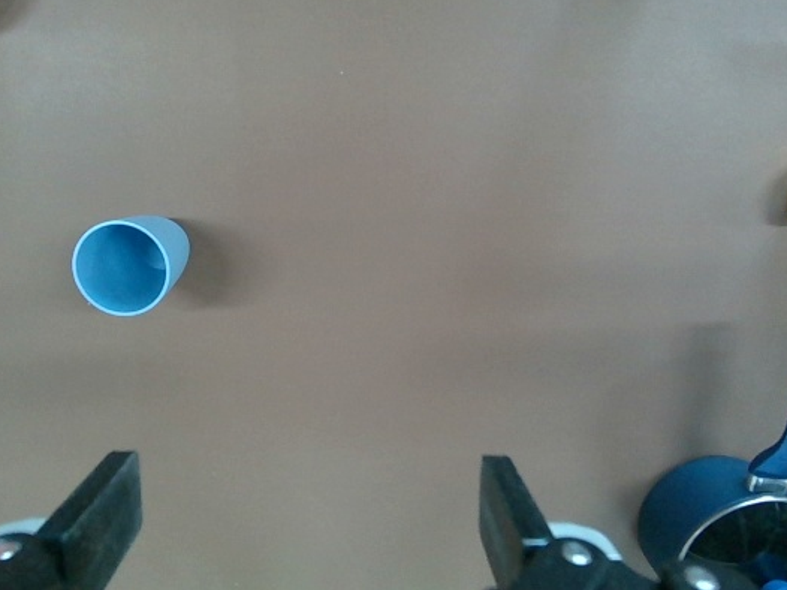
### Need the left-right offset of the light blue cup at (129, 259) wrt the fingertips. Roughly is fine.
left by 19 cm

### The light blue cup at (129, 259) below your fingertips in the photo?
no

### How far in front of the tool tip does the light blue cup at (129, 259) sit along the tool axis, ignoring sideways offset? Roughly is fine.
approximately 38 cm

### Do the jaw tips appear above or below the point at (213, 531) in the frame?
above

